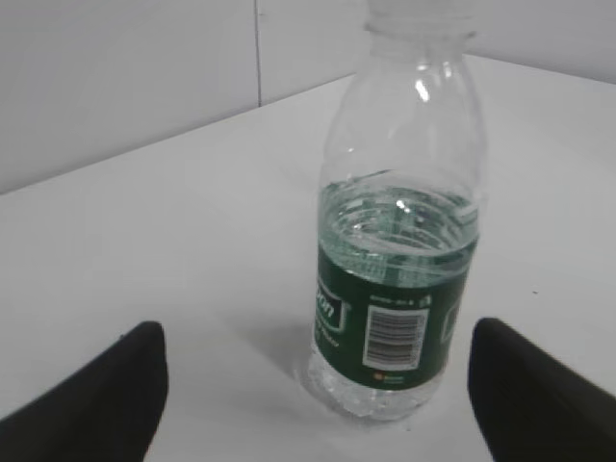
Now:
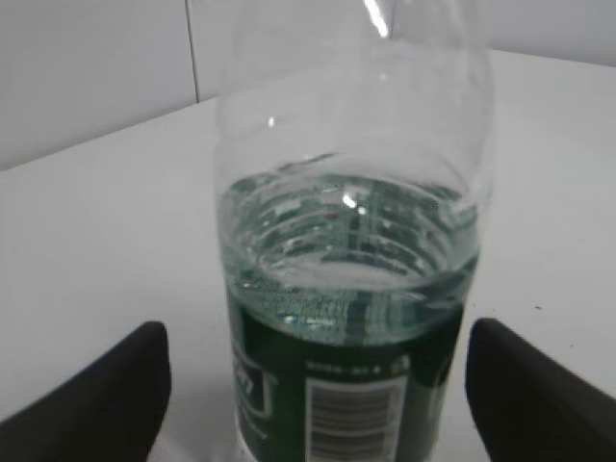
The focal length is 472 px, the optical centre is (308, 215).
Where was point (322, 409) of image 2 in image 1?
[377, 325]
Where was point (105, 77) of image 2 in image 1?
[191, 84]
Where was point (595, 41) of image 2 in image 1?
out of view
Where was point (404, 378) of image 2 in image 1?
[427, 310]
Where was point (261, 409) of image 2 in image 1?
[337, 326]
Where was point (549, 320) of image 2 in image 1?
[541, 299]
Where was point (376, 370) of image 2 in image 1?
[411, 303]
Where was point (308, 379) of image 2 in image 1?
[370, 306]
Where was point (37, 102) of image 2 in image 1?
[139, 104]
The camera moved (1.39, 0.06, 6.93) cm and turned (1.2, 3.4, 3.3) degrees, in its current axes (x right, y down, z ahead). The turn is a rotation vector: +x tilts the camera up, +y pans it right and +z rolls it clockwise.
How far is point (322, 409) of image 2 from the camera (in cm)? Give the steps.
Match in image 1: (377, 325)
Lens distortion: small
With the camera's turn undone = (377, 325) rotated by (-1.2, -3.4, -3.3) degrees = (355, 331)
Disparity in y = 331 - 409 = -78 px
Pixels from centre = 331 - 215 = 116 px
Depth = (focal length * move down - pixels from centre * move ahead) / disparity = (472 * 0.06 - 116 * 6.93) / (-78) = (28.32 - 803.88) / (-78) = -775.56 / (-78) = 9.9 cm
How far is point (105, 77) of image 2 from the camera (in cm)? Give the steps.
Match in image 1: (191, 84)
Lens distortion: small
With the camera's turn undone = (191, 84) rotated by (-1.2, -3.4, -3.3) degrees = (154, 100)
Disparity in x = 154 - 105 = 49 px
Pixels from centre = 154 - 308 = -154 px
Depth = (focal length * move right - pixels from centre * move ahead) / disparity = (472 * 1.39 - (-154) * 6.93) / 49 = (656.08 - (-1067.22)) / 49 = 1723.3 / 49 = 35.2 cm
